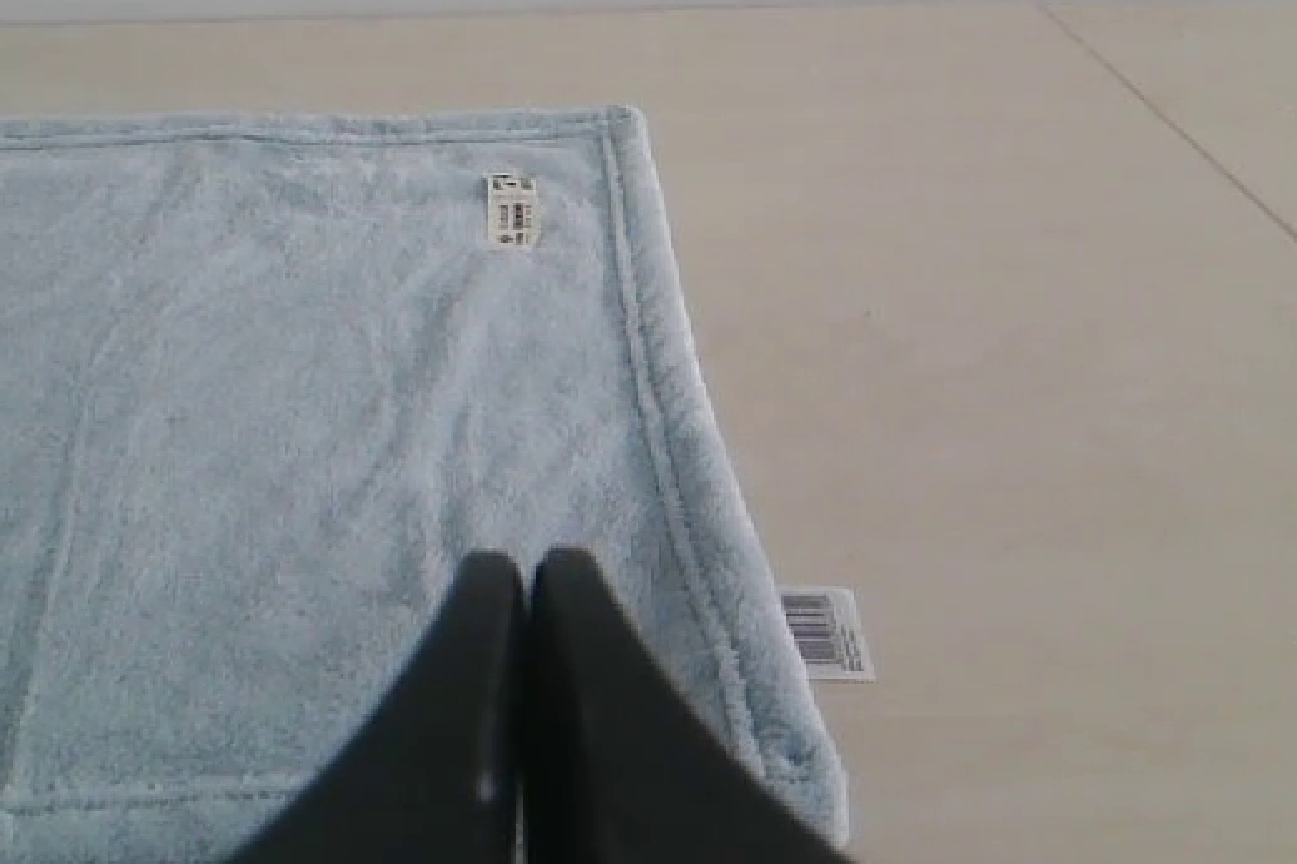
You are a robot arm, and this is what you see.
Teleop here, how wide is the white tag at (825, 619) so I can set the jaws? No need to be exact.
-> 18 mm
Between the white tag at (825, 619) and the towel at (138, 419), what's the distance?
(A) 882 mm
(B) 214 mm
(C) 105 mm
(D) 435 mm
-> B
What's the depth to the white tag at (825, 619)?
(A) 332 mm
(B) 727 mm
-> A
